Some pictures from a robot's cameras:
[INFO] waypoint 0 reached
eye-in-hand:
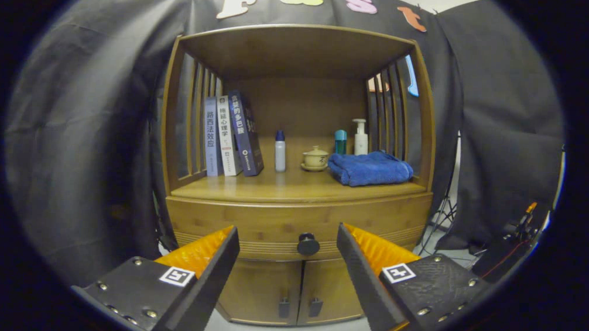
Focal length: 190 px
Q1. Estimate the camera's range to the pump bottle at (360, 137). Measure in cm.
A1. 58.7 centimeters

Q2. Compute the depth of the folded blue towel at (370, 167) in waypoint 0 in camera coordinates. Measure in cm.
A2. 39.5 centimeters

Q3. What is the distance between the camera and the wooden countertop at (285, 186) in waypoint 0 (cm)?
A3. 41.6 centimeters

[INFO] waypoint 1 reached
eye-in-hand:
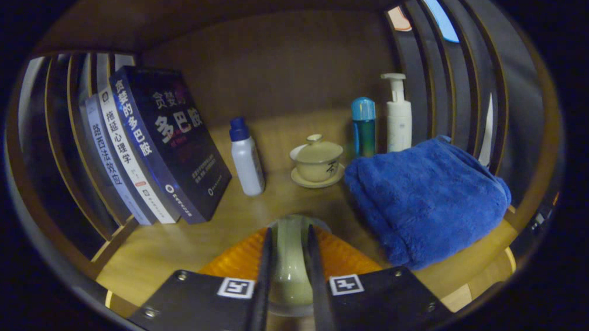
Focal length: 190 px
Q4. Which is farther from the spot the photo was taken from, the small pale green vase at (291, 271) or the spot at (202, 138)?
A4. the spot at (202, 138)

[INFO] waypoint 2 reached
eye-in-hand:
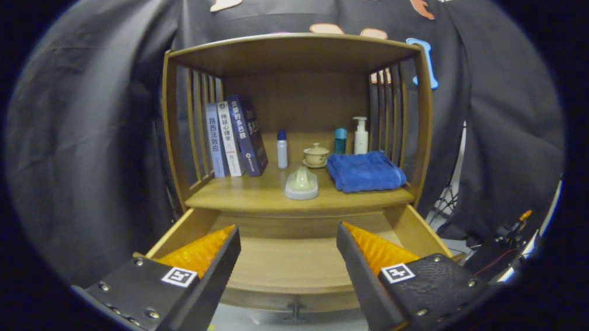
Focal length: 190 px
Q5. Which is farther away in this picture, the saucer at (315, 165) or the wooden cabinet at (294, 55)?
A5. the saucer

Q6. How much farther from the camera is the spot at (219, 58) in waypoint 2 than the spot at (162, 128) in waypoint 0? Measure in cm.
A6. 5.5 centimeters

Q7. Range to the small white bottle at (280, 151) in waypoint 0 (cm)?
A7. 57.3 centimeters

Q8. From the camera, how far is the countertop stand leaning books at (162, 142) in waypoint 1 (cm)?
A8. 19.6 centimeters

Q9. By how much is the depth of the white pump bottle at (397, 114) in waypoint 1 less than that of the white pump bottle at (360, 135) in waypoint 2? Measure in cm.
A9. 32.9 centimeters

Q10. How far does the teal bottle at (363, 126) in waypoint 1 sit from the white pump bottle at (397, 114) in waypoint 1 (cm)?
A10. 7.1 centimeters

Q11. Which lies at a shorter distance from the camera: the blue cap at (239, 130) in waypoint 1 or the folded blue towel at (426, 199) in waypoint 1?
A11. the folded blue towel

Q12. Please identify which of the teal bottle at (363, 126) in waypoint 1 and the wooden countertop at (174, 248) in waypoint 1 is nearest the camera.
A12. the wooden countertop

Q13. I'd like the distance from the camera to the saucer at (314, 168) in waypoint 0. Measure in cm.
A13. 57.0 centimeters

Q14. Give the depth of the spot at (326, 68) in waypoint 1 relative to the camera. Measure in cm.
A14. 30.1 centimeters

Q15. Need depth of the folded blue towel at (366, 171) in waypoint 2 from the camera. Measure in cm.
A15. 44.7 centimeters

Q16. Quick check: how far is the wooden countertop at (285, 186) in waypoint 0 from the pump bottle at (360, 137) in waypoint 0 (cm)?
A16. 32.6 centimeters

